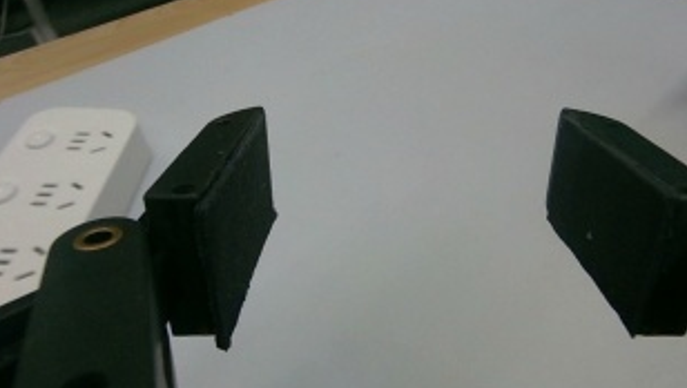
camera range to pixel 433,3: 48 centimetres
pixel 498,366 range from camera: 23 centimetres
Euclidean pixel 384,268–pixel 233,161: 19 centimetres
est. distance pixel 498,366 to pixel 184,275: 20 centimetres
pixel 233,161/pixel 56,52 closer to camera: pixel 233,161
pixel 346,311 depth value: 25 centimetres
pixel 384,268/pixel 184,275 closer to camera: pixel 184,275
